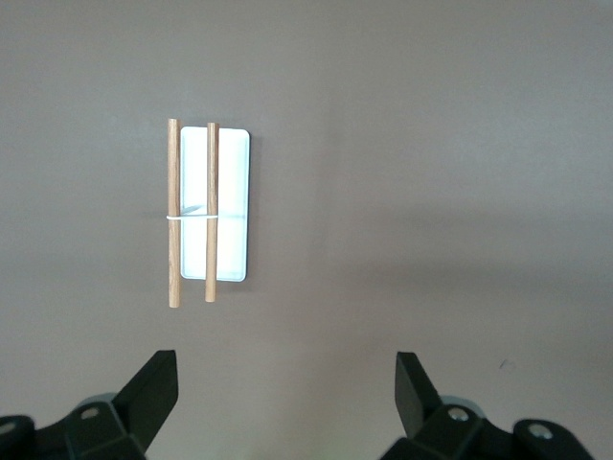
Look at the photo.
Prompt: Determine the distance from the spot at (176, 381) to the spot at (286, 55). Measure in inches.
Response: 20.4 in.

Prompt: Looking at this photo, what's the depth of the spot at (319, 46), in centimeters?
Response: 55.2 cm.

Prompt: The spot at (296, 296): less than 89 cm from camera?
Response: Yes.

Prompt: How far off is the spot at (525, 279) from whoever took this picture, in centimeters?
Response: 61.0 cm.

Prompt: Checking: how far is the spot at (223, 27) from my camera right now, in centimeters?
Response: 54.9 cm.

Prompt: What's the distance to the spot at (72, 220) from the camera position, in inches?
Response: 23.7 in.

